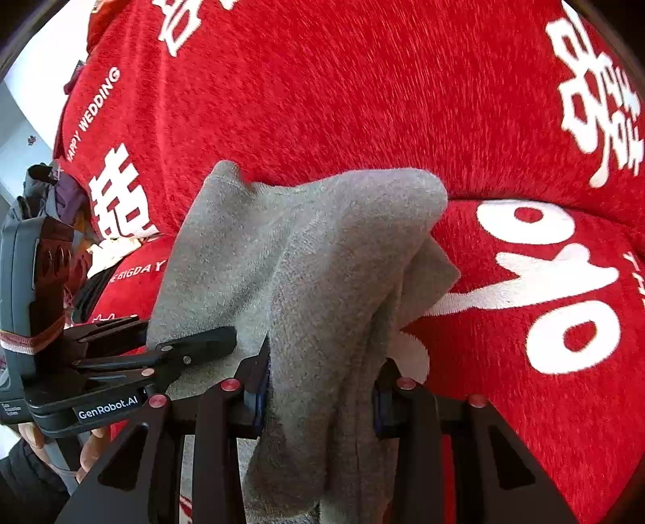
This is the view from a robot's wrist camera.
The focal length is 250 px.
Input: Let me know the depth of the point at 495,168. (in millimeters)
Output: The depth is 174 mm.
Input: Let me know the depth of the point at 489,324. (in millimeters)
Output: The depth is 151 mm.
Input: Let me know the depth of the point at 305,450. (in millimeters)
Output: The depth is 70 mm.
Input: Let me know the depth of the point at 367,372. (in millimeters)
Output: The depth is 83 mm.
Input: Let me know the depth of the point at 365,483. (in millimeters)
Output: The depth is 67 mm.
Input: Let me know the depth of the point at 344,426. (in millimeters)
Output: The depth is 75 mm.
